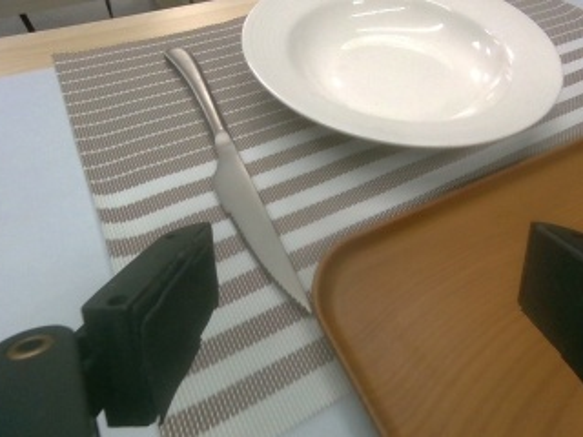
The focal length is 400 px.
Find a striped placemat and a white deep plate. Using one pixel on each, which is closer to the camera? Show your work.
Striped placemat: pixel (336, 182), depth ≈ 22.9 cm
White deep plate: pixel (425, 73), depth ≈ 28.9 cm
Comparison: 22.9 < 28.9
Closer: striped placemat
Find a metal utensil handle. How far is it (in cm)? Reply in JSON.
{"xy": [177, 55], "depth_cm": 28.5}
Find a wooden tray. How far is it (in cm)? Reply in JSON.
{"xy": [456, 370], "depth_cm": 16.8}
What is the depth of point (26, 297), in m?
0.175
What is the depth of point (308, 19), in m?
0.290
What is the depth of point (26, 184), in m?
0.213
